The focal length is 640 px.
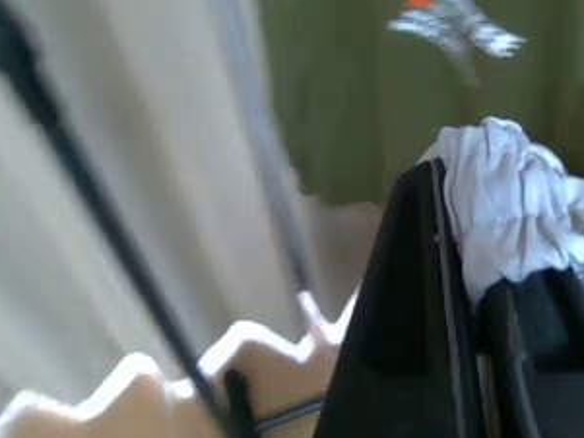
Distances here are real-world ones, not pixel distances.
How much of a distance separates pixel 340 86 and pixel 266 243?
339 mm

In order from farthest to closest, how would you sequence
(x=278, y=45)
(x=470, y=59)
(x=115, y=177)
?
1. (x=115, y=177)
2. (x=278, y=45)
3. (x=470, y=59)

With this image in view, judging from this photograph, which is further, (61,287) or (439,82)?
(61,287)

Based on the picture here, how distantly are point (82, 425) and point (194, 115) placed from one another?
0.643m

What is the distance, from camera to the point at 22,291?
935 mm

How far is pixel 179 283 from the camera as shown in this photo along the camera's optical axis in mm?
1002

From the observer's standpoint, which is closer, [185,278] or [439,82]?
[439,82]

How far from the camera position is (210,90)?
728 mm

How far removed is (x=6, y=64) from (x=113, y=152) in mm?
357

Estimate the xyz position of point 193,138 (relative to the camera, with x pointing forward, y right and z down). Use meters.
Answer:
(0.800, -0.116, -0.098)

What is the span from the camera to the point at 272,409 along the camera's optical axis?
3.587 ft

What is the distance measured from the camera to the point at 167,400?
1145 millimetres

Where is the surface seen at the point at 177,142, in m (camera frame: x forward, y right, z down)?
(0.818, -0.137, -0.095)

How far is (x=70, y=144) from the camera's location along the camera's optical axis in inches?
19.85

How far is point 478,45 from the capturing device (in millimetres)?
473

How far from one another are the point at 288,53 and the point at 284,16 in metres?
0.043

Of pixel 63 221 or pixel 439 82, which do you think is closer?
pixel 439 82

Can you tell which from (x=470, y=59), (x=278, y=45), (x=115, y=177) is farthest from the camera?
(x=115, y=177)

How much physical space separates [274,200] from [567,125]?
47.3cm

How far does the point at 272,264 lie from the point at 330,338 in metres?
0.251

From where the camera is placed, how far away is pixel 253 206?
86.3 cm

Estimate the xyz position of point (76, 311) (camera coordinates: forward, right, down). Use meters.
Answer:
(1.024, -0.315, 0.137)

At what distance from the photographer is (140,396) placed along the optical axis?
1.160m
